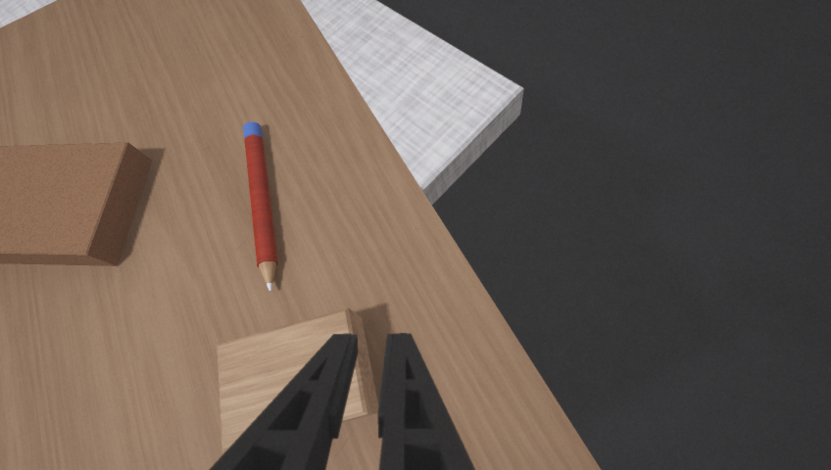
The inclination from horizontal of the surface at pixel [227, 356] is 0°.
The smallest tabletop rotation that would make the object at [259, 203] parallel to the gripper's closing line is 77°.
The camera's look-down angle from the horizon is 67°.
